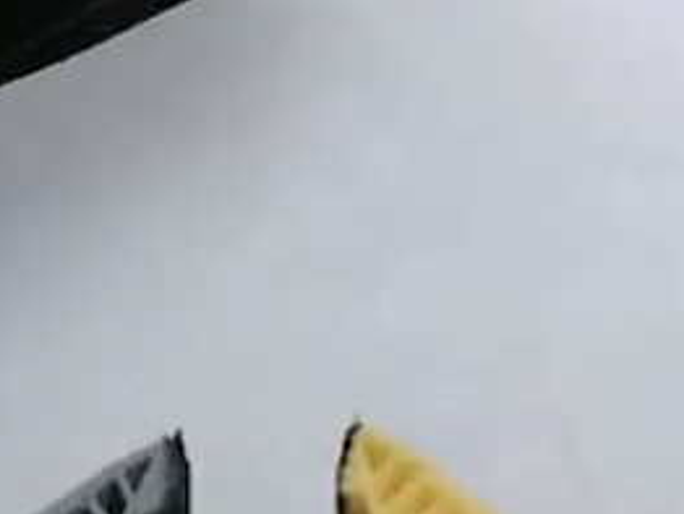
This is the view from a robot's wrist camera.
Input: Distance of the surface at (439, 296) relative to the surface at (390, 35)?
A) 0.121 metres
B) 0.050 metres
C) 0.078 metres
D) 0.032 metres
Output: A
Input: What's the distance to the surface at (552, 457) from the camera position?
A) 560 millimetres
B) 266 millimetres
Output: B
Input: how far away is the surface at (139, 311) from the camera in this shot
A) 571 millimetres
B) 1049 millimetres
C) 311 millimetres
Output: C
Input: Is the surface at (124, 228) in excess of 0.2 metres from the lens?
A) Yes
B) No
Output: A
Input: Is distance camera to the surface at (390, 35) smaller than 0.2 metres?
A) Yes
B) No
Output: B
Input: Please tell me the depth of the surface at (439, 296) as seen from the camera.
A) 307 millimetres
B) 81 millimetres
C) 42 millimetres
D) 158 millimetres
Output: A
